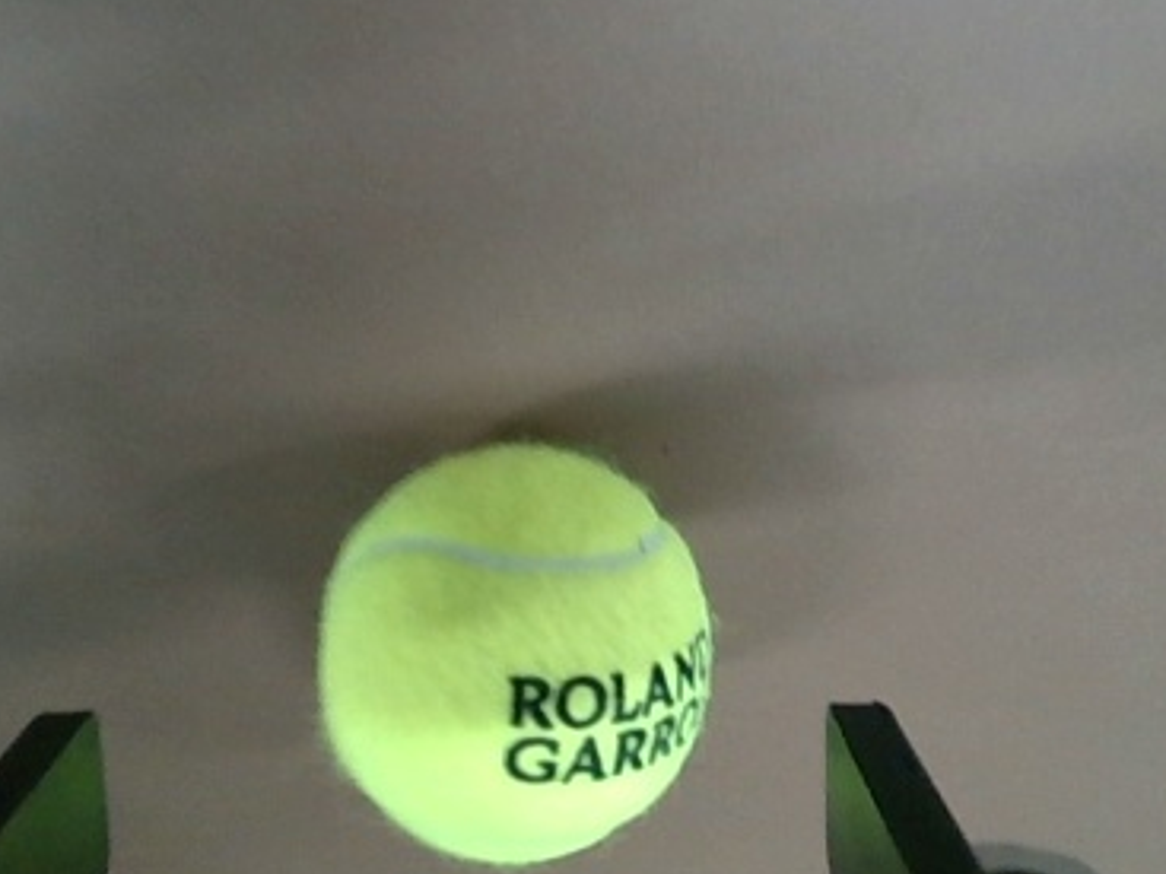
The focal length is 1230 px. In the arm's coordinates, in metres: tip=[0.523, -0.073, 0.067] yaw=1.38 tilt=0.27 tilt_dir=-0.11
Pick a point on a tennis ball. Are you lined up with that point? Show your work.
Tennis ball: pixel (516, 614)
Going straight down, the gripper lands at: (470, 635)
Error right in the picture ≈ 0.007 m
Error up in the picture ≈ 0.001 m
Picture right, in the arm's axes = (cos(yaw), sin(yaw)) = (cos(1.38), sin(1.38)) = (0.190, 0.982)
Picture up, in the arm's axes = (-sin(yaw), cos(yaw)) = (-0.982, 0.190)
Move = error right * picture right + error up * picture up = 0.007 * (0.190, 0.982) + 0.001 * (-0.982, 0.190) = (0.000, 0.007) m
Target = tip + move = (0.523, -0.073) + (0.000, 0.007) = (0.523, -0.066) m
Length of the move = sqrt(0.000^2 + 0.007^2) = 0.007 m
Lined up (within 0.02 m)? 0.007 < 0.02, so yes
